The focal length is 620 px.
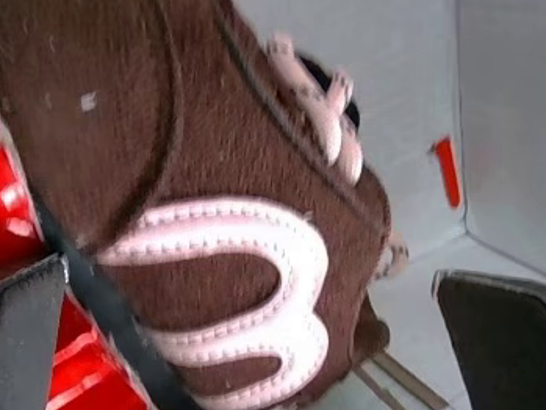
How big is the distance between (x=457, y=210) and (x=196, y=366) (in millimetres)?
206

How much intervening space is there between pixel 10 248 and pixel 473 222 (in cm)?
24.7

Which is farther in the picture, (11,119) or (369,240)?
(369,240)

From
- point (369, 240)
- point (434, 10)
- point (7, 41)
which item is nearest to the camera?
point (7, 41)

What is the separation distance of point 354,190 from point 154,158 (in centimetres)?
3.7

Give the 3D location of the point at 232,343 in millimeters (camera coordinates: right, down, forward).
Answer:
(-7, 25, 112)

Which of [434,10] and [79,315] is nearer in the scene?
[79,315]

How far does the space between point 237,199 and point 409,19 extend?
170 millimetres

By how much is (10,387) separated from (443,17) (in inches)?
8.85

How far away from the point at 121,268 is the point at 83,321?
13 millimetres

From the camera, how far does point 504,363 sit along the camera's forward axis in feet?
0.275

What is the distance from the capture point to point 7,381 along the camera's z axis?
0.228 feet

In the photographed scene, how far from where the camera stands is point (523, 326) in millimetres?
81

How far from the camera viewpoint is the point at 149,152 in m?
0.093

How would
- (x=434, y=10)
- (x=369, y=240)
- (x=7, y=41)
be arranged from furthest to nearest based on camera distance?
(x=434, y=10), (x=369, y=240), (x=7, y=41)

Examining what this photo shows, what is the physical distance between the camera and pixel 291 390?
126 mm

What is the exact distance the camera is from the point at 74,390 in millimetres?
109

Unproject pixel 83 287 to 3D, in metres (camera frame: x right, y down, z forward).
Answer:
(-0.032, 0.014, 0.101)

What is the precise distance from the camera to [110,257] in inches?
3.86

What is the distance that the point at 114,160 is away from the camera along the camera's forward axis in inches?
3.65

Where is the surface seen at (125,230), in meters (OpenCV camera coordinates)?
(-0.023, 0.004, 0.097)

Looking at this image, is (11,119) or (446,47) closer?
(11,119)

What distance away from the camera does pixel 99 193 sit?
9.4 cm
